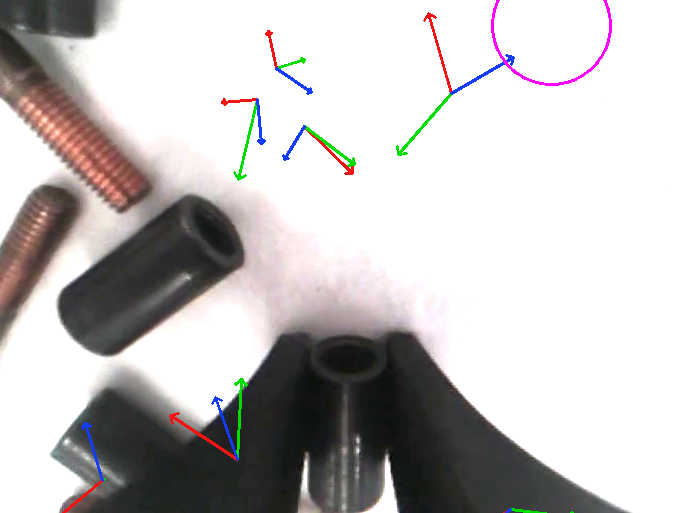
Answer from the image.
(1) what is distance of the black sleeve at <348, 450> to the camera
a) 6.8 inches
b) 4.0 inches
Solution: b
